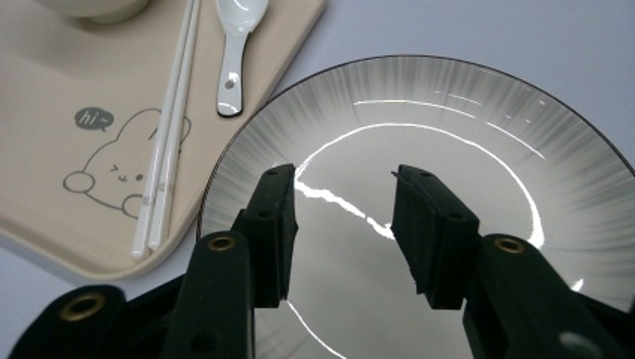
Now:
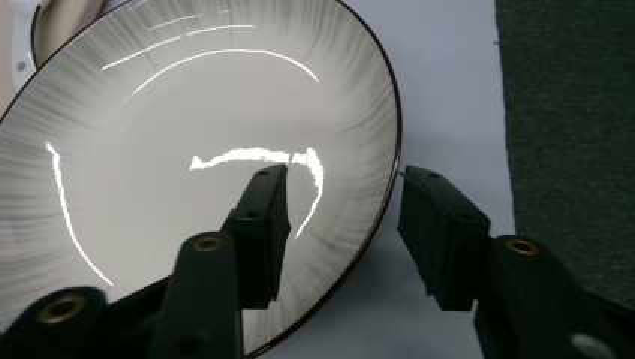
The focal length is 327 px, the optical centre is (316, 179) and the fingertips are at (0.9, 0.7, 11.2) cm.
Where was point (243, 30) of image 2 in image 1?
[455, 115]
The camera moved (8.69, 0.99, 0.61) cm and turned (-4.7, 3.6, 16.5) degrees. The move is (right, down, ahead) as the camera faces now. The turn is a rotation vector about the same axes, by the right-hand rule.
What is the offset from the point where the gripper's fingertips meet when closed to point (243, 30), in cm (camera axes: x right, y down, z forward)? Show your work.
Match in image 1: (455, 115)
Lens distortion: small
With the camera's turn undone = (455, 115) rotated by (4.7, -3.6, -16.5) degrees = (407, 54)
Disparity in x = 407 - 243 = 164 px
Pixels from centre = 407 - 316 = 91 px
Depth = (focal length · move right - pixels from centre · move ahead) / disparity = (327 · 8.69 - 91 · 0.61) / 164 = (2841.63 - 55.51) / 164 = 2786.12 / 164 = 17.0 cm
Right of the camera = (x - centre x) · depth / focal length = (243 - 316) · 17.0 / 327 = -3.8 cm
Down from the camera = (y - centre y) · depth / focal length = (30 - 179) · 17.0 / 327 = -7.7 cm
Offset = (right, down, depth) - fingertips = (-3.8, -7.7, 17.0) - (0.9, 0.7, 11.2) = (-4.7, -8.4, 5.8) cm
Between the fingers? no
